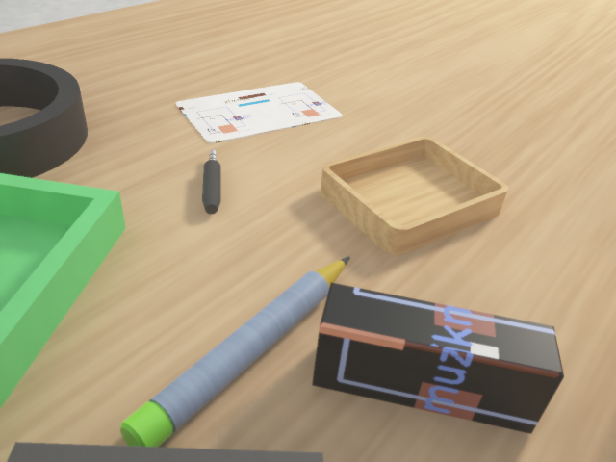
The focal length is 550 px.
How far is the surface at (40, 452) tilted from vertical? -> 90°
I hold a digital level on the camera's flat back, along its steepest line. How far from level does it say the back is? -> 52°
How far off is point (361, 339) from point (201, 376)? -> 4.8 centimeters
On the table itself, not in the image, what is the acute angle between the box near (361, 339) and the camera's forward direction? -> 81°
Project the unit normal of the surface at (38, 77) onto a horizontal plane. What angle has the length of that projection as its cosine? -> 0°
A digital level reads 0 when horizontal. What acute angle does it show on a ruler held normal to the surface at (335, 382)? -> 0°
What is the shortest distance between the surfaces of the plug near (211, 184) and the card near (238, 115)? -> 1.7 centimeters
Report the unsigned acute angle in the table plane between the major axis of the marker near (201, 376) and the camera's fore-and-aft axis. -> 35°
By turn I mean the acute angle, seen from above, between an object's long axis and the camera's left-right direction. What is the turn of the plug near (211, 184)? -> 83°
